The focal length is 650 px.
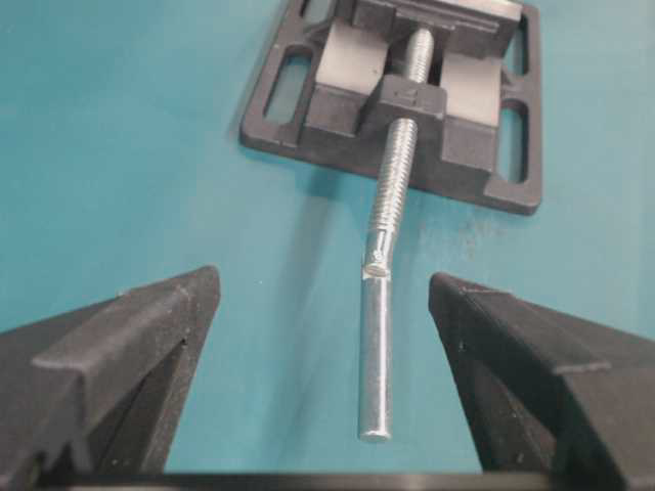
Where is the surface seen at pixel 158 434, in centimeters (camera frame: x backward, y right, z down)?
(-12.7, -3.1, 3.8)

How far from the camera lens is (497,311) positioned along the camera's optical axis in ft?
0.411

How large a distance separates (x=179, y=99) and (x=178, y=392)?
25.6cm

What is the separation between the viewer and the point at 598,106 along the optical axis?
0.412m

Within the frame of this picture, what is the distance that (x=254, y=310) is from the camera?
0.296 meters

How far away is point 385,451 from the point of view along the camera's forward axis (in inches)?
10.59

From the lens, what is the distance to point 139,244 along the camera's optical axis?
0.307m

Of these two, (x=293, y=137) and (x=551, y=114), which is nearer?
(x=293, y=137)

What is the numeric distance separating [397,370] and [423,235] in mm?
77

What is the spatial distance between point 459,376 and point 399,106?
0.189 metres

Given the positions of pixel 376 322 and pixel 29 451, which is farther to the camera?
pixel 376 322

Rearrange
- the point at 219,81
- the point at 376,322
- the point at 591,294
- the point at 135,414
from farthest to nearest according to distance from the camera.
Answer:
1. the point at 219,81
2. the point at 591,294
3. the point at 376,322
4. the point at 135,414

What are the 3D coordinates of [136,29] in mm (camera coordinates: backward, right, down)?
(-389, -107, -127)

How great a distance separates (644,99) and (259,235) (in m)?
0.279

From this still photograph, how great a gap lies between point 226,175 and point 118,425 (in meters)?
0.221

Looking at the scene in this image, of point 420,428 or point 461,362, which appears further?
point 420,428

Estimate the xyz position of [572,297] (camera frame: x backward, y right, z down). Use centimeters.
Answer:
(-32.6, 12.9, 2.8)

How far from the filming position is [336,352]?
290 mm

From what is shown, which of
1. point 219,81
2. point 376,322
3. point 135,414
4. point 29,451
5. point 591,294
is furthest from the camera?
point 219,81

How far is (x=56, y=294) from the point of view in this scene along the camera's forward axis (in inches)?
11.28

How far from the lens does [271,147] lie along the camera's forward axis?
0.346 m

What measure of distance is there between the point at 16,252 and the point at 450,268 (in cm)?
20.6

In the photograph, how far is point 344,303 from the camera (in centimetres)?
30.5
